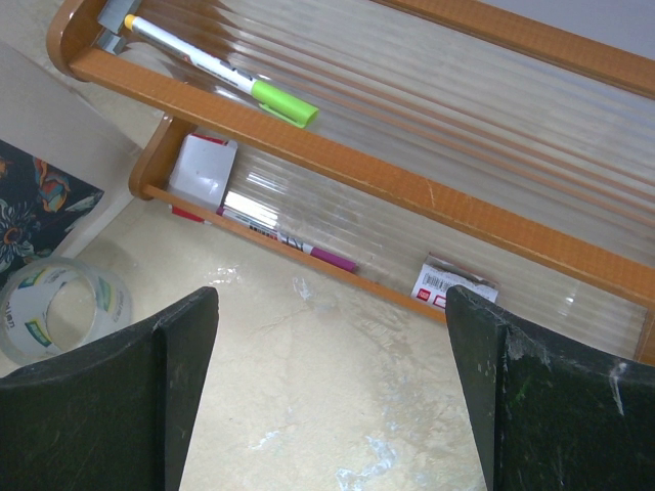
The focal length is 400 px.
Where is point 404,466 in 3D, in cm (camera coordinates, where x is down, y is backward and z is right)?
(18.6, -34.3, 6.1)

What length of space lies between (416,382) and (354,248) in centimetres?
13.4

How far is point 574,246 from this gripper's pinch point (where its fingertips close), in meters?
0.151

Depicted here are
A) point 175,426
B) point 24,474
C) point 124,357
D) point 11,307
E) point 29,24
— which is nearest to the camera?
point 24,474

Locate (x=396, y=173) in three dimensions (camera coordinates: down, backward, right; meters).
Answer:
(-0.045, -0.234, 0.036)

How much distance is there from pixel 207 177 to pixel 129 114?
0.411 feet

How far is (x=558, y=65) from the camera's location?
0.248 metres

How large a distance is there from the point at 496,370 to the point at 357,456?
28.6cm

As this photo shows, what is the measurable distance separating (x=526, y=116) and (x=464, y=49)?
9.7 cm

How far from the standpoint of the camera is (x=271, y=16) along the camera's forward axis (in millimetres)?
430

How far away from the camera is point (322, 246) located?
1.265ft

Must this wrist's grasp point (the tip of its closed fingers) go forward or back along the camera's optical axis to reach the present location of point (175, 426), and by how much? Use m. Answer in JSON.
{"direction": "back", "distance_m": 0.040}

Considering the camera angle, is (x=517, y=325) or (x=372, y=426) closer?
(x=517, y=325)

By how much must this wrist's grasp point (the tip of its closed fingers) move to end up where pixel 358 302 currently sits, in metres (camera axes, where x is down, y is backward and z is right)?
(0.032, -0.225, 0.024)

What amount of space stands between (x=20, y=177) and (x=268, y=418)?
274 mm

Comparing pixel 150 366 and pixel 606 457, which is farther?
pixel 150 366

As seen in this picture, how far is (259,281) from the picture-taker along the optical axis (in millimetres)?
382

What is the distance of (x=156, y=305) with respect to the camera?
38.1 cm

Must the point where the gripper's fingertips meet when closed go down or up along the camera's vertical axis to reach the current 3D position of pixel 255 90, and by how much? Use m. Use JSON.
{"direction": "up", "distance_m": 0.112}

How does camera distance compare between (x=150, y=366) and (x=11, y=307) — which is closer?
(x=150, y=366)

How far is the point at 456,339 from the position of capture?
0.136 m

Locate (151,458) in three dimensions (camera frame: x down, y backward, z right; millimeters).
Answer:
(50, -96, -44)

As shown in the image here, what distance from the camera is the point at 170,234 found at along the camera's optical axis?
1.295 feet

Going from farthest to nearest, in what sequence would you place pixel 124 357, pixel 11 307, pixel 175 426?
pixel 11 307 > pixel 175 426 > pixel 124 357

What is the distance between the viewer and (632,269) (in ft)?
0.707

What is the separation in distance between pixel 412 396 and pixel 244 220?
22.3 centimetres

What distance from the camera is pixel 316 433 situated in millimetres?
352
